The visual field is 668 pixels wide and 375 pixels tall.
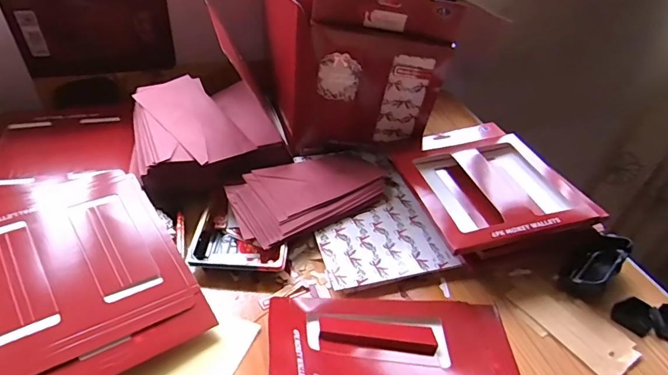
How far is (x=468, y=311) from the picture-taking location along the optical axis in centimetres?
50.4

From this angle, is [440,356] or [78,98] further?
[78,98]

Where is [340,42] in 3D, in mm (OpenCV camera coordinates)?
(9, -205, 631)

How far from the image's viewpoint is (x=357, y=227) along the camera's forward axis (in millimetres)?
582

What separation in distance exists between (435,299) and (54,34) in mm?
702

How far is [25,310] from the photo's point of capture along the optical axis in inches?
16.62

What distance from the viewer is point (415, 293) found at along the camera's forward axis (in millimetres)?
523

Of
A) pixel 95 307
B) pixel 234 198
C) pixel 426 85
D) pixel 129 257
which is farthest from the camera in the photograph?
pixel 426 85

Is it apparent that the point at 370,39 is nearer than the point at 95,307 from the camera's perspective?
No

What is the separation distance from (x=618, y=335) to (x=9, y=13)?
3.007 feet

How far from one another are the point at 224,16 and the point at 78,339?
55.3cm

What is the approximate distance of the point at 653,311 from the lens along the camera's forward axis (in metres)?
0.506

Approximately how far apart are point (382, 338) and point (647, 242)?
1.510 meters

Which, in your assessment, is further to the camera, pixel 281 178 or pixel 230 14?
pixel 230 14

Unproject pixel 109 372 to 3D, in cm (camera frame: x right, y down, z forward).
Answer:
(-20.2, 16.7, 40.1)

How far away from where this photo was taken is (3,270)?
0.449 meters

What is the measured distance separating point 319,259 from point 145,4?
0.545m

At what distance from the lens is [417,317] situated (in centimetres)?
49.0

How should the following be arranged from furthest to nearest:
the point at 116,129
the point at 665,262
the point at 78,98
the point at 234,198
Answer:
the point at 665,262, the point at 78,98, the point at 116,129, the point at 234,198

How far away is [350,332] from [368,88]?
1.216ft

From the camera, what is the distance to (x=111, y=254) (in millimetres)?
487

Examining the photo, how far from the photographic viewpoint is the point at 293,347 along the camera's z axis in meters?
0.417

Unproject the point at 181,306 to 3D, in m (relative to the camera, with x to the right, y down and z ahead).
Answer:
(-0.158, 0.123, 0.463)
